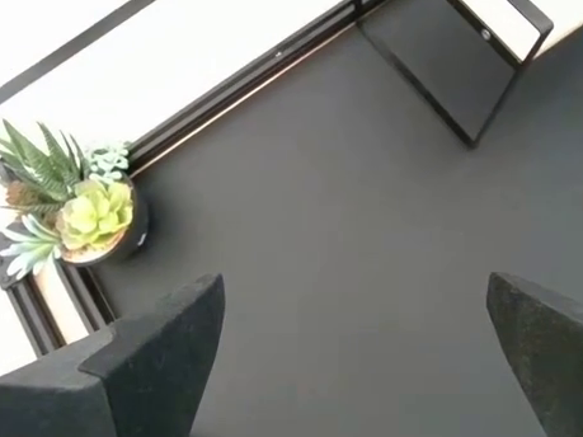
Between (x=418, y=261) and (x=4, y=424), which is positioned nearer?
(x=4, y=424)

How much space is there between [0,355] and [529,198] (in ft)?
1.793

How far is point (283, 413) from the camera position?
1.252 ft

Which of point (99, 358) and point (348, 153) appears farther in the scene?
point (348, 153)

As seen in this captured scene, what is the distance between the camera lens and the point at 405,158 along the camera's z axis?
42.1 centimetres

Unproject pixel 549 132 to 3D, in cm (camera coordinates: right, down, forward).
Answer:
(26.6, -8.8, 40.3)

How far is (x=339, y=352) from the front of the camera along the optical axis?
0.386 m

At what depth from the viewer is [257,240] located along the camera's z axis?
42.5 cm

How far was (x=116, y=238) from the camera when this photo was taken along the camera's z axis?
1.248ft

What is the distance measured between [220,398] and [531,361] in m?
0.360

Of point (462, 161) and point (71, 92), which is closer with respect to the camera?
point (462, 161)

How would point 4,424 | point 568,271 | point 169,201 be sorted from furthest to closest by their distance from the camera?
point 169,201
point 568,271
point 4,424

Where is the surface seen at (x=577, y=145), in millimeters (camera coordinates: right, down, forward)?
(291, -74, 395)

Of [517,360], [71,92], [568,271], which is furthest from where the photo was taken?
[71,92]

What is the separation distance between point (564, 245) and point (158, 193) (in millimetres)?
417

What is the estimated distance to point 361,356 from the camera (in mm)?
382

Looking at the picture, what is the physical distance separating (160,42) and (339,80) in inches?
8.75

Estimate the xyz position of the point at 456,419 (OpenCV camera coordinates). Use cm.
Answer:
(14.8, 18.0, 35.5)

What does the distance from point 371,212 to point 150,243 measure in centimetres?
23.3

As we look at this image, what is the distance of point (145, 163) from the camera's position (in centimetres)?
46.6

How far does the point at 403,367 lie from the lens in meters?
0.373

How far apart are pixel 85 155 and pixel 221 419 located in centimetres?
28.2

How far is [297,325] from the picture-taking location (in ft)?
1.306
